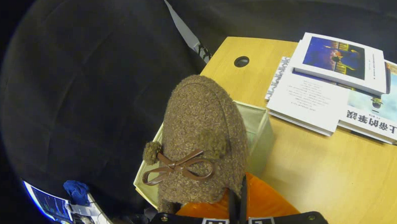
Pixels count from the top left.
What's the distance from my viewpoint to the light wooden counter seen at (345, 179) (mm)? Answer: 231 mm
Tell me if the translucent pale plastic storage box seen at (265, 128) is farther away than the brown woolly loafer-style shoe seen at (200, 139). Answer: yes
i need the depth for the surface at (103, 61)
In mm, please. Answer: 659 mm
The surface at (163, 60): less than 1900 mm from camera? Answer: yes
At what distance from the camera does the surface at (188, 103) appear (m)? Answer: 0.138 m
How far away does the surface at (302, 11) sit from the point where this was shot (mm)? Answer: 383 mm
